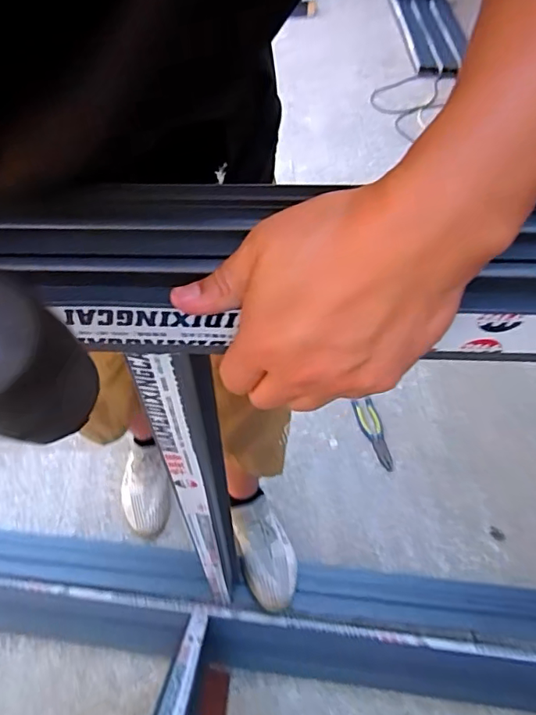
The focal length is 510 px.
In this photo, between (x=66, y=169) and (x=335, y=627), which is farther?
(x=335, y=627)

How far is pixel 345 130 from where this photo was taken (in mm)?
1978

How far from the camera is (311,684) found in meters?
1.085

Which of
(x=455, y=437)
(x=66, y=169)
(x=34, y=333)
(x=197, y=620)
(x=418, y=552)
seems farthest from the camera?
(x=455, y=437)

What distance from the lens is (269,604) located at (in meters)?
1.067

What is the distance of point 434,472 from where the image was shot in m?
1.292

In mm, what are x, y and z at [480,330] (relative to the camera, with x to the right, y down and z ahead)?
(122, -18, 312)

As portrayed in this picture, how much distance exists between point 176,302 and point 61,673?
1078 millimetres

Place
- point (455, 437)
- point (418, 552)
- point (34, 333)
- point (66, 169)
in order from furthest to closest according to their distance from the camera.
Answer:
point (455, 437) > point (418, 552) > point (66, 169) > point (34, 333)

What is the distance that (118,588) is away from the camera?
1105 millimetres

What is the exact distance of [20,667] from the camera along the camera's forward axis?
1064 mm

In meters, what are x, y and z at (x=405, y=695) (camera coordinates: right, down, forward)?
(0.253, 0.633, 1.091)

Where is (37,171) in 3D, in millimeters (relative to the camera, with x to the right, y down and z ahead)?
(-138, -112, 281)

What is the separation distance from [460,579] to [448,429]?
0.340m

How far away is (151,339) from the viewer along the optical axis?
31.7cm

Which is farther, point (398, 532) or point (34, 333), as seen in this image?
point (398, 532)

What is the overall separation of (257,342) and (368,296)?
0.064 m

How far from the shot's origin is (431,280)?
249mm

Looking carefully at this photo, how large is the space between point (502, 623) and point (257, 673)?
49.6 centimetres

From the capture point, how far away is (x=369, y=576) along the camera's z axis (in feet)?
3.936

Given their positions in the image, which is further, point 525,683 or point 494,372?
point 494,372

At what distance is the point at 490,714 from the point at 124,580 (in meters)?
0.737

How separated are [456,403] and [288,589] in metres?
0.643
